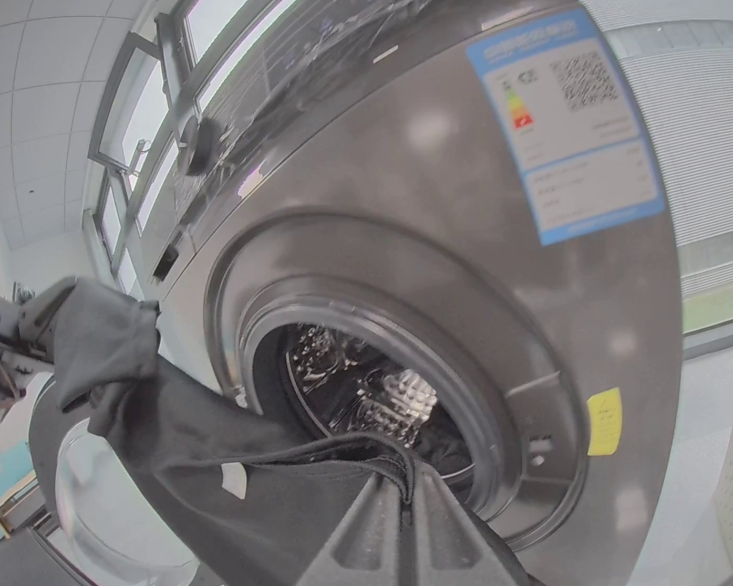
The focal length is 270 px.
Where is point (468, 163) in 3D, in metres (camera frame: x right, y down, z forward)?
(0.049, -0.066, 0.124)

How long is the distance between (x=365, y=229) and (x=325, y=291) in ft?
0.207

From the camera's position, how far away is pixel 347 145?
154 mm

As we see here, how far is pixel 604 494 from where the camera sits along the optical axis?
0.413 ft

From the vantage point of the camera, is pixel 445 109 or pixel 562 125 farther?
pixel 445 109

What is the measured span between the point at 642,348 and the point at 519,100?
0.142 m

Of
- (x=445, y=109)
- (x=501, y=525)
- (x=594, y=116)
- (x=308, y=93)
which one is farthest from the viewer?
(x=501, y=525)

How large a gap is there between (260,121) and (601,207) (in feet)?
0.706

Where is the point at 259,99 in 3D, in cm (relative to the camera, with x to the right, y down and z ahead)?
(-7.9, -13.9, 17.0)

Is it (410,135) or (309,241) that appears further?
(309,241)

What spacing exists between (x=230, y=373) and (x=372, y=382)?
36.1cm

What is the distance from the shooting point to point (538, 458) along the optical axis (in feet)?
0.516

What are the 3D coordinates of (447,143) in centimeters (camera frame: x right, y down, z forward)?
(3.9, -7.7, 12.6)

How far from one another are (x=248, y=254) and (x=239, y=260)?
0.018m

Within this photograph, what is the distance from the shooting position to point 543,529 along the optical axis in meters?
0.166

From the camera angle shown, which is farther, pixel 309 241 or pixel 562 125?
pixel 309 241

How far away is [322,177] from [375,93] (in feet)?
0.197

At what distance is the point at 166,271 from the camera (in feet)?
1.138

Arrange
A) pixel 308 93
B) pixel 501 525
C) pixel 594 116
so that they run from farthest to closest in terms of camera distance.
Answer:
pixel 501 525 → pixel 308 93 → pixel 594 116

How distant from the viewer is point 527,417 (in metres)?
0.155

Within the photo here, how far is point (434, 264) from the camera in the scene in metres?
0.160

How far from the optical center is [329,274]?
20.9cm

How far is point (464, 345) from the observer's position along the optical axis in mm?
168
